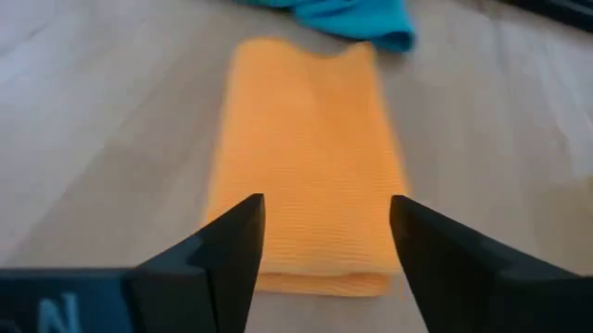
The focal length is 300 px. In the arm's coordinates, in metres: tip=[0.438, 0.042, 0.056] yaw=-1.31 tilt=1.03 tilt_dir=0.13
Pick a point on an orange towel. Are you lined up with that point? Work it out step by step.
Orange towel: at (306, 152)
Spot straight below the gripper: (300, 261)
Gap right in the picture: about 0.003 m
Gap up in the picture: about 0.066 m
Picture right, in the arm's axes = (cos(yaw), sin(yaw)) = (cos(-1.31), sin(-1.31)) = (0.258, -0.966)
Picture up, in the arm's axes = (-sin(yaw), cos(yaw)) = (0.966, 0.258)
Move = gap right * picture right + gap up * picture up = 0.003 * (0.258, -0.966) + 0.066 * (0.966, 0.258) = (0.065, 0.014) m
New position = tip + move = (0.438, 0.042) + (0.065, 0.014) = (0.503, 0.056) m
Length of the move = sqrt(0.065^2 + 0.014^2) = 0.066 m
Lined up (within 0.02 m)? 0.066 >= 0.02, so no
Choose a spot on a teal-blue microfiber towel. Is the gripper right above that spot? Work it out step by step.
Teal-blue microfiber towel: at (369, 19)
Spot straight below the gripper: (300, 261)
Gap right in the picture: about 0.066 m
Gap up in the picture: about 0.238 m
Picture right, in the arm's axes = (cos(yaw), sin(yaw)) = (cos(-1.31), sin(-1.31)) = (0.258, -0.966)
Picture up, in the arm's axes = (-sin(yaw), cos(yaw)) = (0.966, 0.258)
Move = gap right * picture right + gap up * picture up = 0.066 * (0.258, -0.966) + 0.238 * (0.966, 0.258) = (0.247, -0.002) m
New position = tip + move = (0.438, 0.042) + (0.247, -0.002) = (0.685, 0.040) m
Length of the move = sqrt(0.247^2 + (-0.002)^2) = 0.247 m
Lined up (within 0.02 m)? 0.247 >= 0.02, so no
